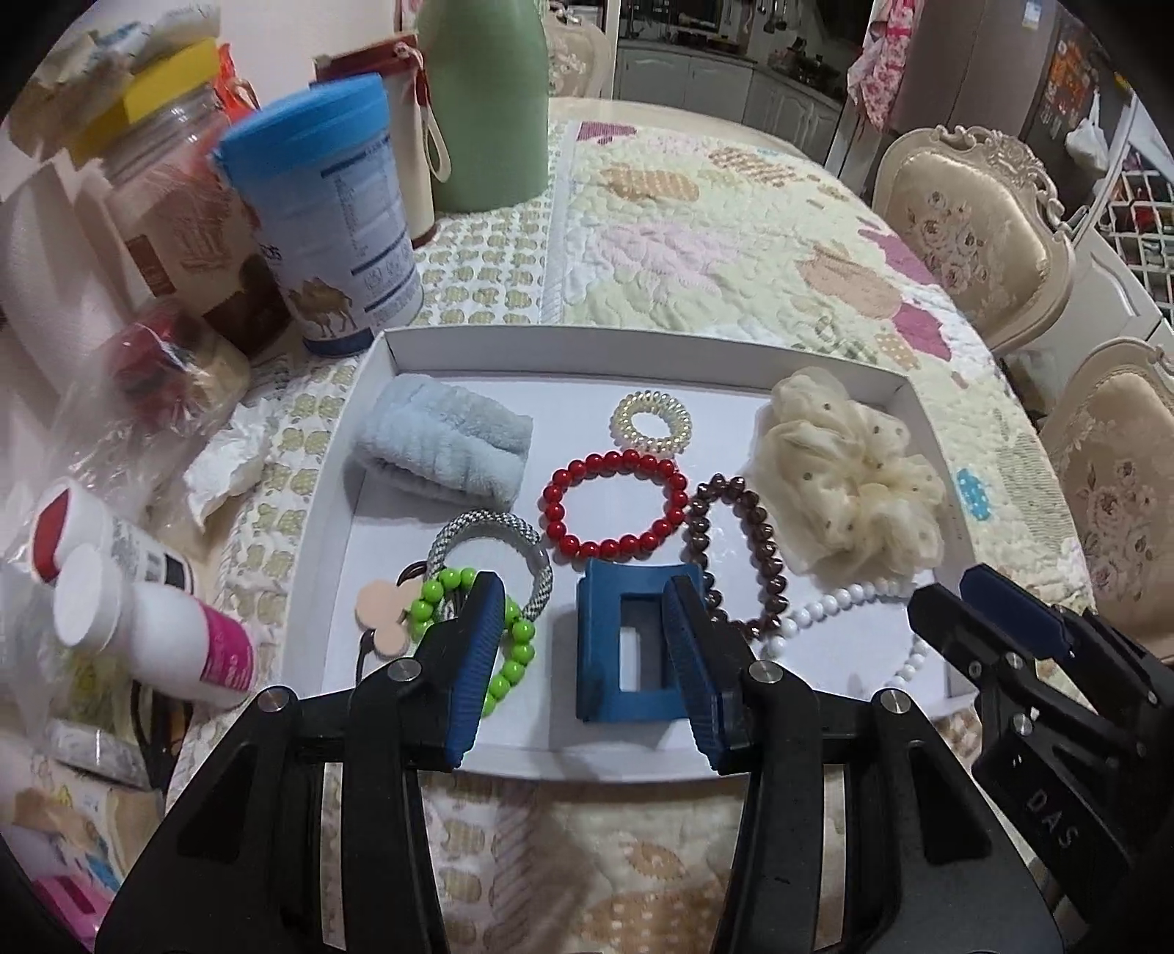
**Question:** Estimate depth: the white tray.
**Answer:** I'd estimate 25.7cm.

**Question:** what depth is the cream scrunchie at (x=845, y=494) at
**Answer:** Looks like 19.6cm.

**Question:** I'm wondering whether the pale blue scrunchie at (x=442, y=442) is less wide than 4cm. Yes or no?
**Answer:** no

